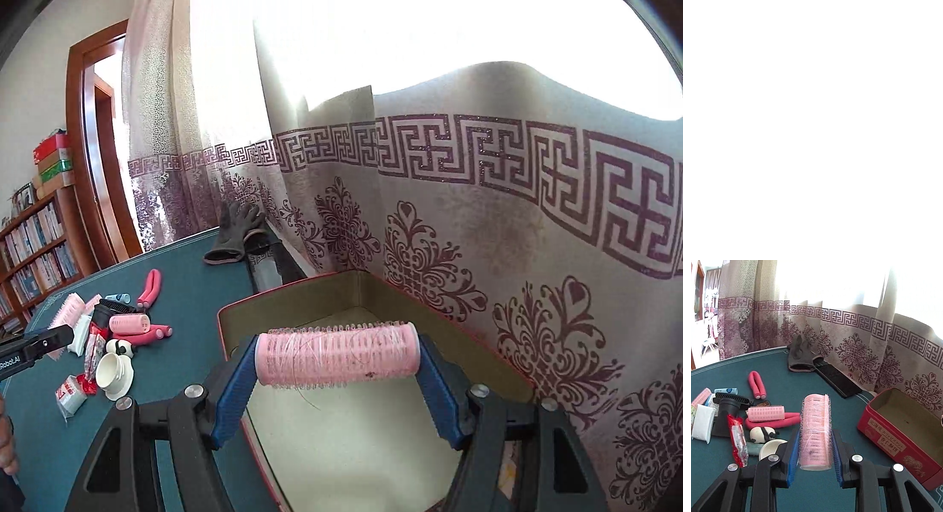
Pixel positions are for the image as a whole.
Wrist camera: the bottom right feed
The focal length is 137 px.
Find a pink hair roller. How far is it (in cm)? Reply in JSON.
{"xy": [816, 432], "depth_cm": 11.0}
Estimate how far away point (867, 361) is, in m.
0.361
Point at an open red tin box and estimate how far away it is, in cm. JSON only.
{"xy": [898, 436], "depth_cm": 20.3}
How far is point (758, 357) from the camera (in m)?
0.492
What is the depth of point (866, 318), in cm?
36.0
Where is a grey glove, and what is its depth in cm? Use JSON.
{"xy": [800, 359], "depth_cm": 46.5}
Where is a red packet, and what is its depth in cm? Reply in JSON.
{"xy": [737, 440], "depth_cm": 19.1}
